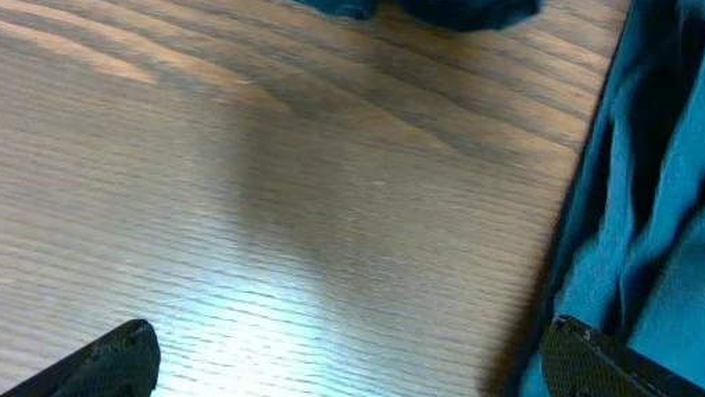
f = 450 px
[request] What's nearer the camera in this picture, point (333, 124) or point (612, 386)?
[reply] point (612, 386)
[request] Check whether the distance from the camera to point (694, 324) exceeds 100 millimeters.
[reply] yes
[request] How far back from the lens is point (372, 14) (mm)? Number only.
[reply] 198
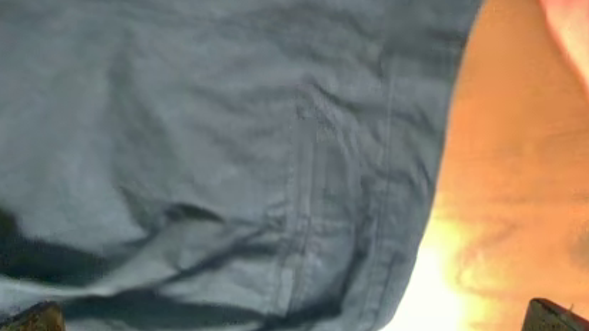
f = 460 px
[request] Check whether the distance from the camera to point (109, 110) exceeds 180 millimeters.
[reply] yes
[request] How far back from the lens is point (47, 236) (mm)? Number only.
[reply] 372
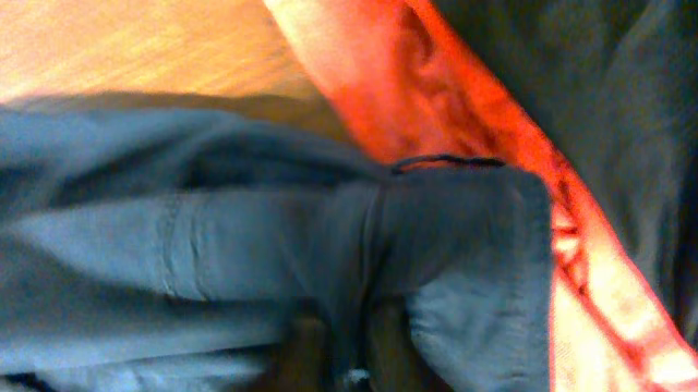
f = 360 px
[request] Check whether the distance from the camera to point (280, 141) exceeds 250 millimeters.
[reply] no
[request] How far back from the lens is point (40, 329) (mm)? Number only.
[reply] 159
